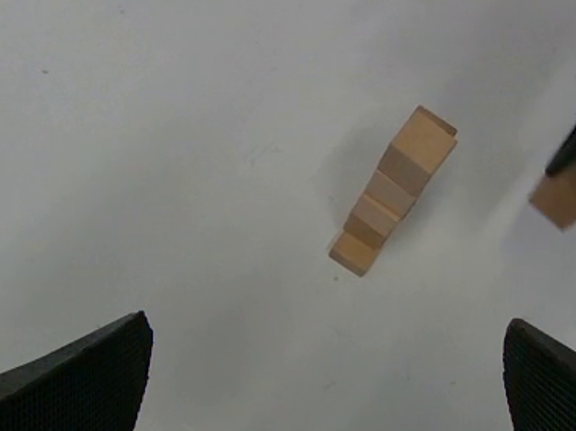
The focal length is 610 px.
(1) From the viewpoint of this shot, is the point at (180,96) under 110 cm away? Reply YES or NO.
Solution: YES
(2) Depth estimate for the point at (309,116), please. Answer in a sentence.
Solution: The distance between the lens and the point at (309,116) is 50.1 cm.
(3) Of the two, the point at (7,111) and the point at (89,353), which is closest to the camera? Answer in a sentence.
Solution: Weighing the point at (7,111) against the point at (89,353) for camera distance, the nearer is the point at (89,353).
(4) dist the point at (309,116) to the point at (294,272)? Answer in a sentence.
Solution: The direct distance between the point at (309,116) and the point at (294,272) works out to 13.5 cm.
(5) Any idea how far the point at (7,111) is from the point at (356,286)? Answer in a sentence.
Solution: The point at (356,286) lies at a distance from the point at (7,111) of about 28.5 cm.
(6) The point at (180,96) and the point at (88,249): distance? Answer in a sentence.
Solution: Measured in 3D, the distance from the point at (180,96) to the point at (88,249) is 14.1 cm.
(7) The point at (88,249) closer than 20 cm to the lens? Reply YES or NO.
Solution: NO
(8) depth from camera for the point at (294,272)
Answer in a sentence.
Solution: The estimated depth of the point at (294,272) from the camera is 44.3 cm.
